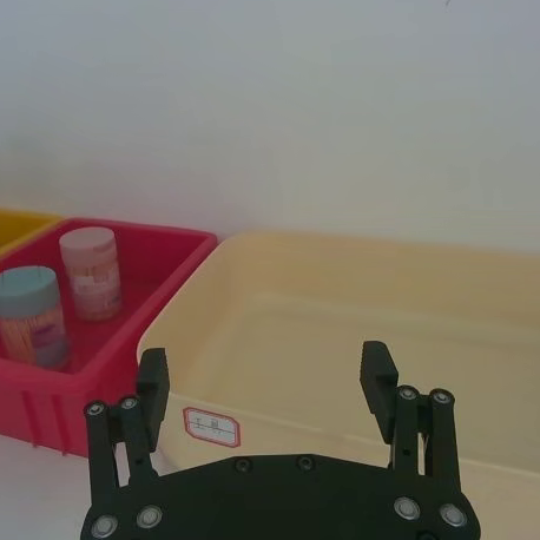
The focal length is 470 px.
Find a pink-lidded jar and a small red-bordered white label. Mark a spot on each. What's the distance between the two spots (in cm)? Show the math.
Pink-lidded jar: pixel (87, 249), depth ≈ 40.8 cm
Small red-bordered white label: pixel (205, 426), depth ≈ 23.4 cm
Offset in the image plane ≈ 15.1 cm
Depth offset = 40.8 − 23.4 = 17.4 cm
Total distance = √(offset in the image plane² + depth offset²) = √(15.1² + 17.4²) = 23.0 cm
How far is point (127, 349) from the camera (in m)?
0.310
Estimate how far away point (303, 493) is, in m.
0.106
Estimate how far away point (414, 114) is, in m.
0.386
